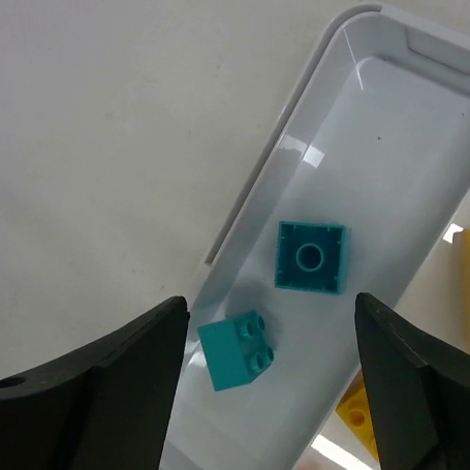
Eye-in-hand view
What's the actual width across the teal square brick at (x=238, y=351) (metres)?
It measures about 0.034 metres.
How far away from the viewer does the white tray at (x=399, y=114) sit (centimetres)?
Looks like 19.6 centimetres.
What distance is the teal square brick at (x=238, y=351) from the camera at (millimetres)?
The teal square brick at (x=238, y=351) sits about 189 millimetres away.
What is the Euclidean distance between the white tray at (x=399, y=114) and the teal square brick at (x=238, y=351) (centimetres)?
I'd say 13.6 centimetres.
